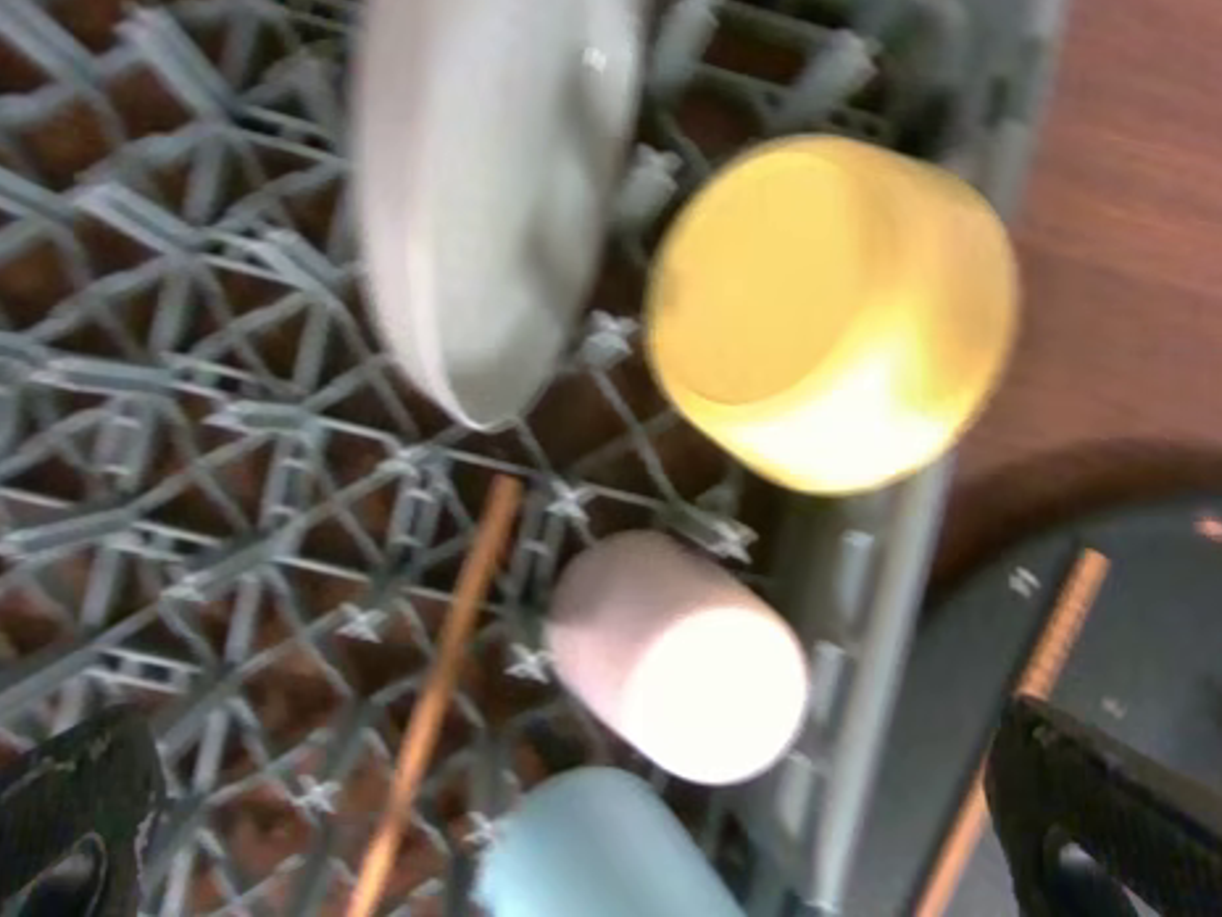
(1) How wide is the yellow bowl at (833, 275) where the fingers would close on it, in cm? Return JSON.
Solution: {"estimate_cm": 11.5}
